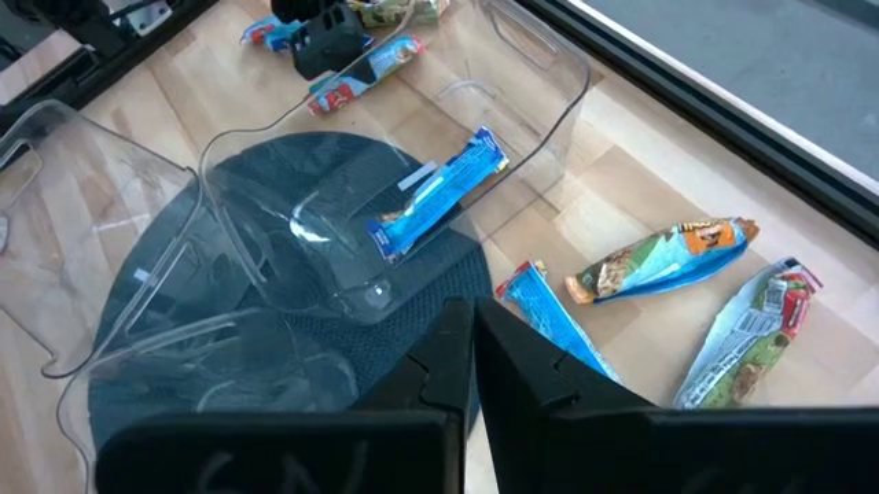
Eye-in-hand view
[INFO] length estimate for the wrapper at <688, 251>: 131 millimeters.
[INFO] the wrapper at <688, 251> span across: 40 millimeters.
